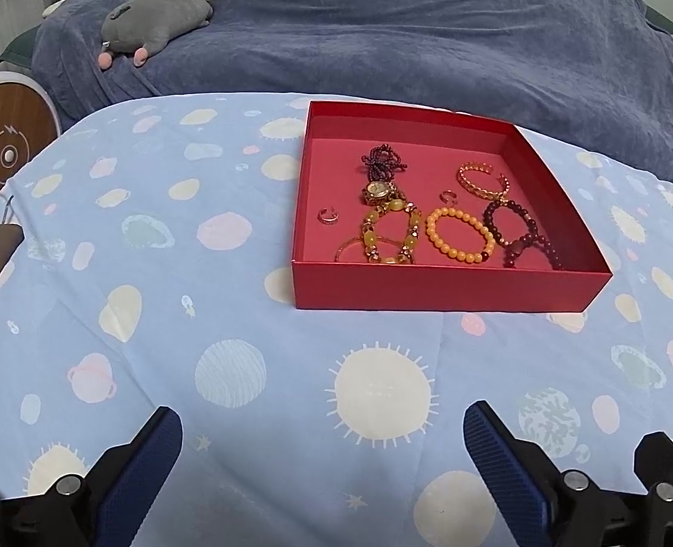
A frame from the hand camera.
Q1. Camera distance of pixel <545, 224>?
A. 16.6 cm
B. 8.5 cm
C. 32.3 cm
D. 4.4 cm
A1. C. 32.3 cm

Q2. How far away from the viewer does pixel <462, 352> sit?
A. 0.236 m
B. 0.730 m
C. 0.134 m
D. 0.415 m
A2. A. 0.236 m

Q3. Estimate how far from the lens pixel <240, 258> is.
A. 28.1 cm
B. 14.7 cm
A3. A. 28.1 cm

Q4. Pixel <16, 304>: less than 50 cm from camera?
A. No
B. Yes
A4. B. Yes

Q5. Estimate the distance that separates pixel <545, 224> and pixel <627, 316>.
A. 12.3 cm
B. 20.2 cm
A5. A. 12.3 cm

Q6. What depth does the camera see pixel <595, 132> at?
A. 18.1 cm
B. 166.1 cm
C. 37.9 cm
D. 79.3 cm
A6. D. 79.3 cm

